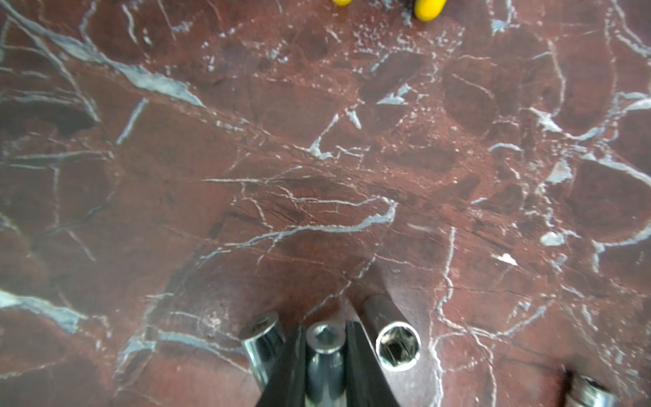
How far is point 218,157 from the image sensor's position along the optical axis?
10.1cm

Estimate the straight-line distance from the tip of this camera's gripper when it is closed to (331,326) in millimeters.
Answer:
16

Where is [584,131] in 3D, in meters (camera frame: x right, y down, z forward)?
(0.133, -0.034, 0.116)

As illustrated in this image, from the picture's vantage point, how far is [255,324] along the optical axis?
0.347 feet

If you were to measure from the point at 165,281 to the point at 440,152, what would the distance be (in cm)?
13.9

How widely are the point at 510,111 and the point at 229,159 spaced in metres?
0.137

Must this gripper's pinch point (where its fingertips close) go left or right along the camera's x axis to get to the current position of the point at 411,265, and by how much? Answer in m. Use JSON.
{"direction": "right", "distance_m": 0.042}

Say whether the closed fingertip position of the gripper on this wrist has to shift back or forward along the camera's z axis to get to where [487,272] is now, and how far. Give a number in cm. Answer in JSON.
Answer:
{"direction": "forward", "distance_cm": 2.0}

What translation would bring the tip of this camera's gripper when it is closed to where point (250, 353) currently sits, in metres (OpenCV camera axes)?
(-0.032, 0.011, 0.004)

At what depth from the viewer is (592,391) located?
0.404ft

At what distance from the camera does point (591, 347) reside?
0.122 metres

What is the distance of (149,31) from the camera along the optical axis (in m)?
0.097

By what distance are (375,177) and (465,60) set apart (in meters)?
0.068

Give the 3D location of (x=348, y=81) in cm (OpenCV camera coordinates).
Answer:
(1.1, -5.2, 10.5)

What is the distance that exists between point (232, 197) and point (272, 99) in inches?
1.78

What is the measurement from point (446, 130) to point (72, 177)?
168mm

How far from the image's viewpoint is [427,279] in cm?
11.2

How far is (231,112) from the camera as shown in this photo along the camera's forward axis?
0.101 metres

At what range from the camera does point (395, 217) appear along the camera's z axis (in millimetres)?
110

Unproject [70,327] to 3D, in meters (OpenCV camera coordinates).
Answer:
(-0.111, 0.051, 0.099)

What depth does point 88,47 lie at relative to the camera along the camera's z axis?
95 mm

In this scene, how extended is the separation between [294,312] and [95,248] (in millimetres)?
91
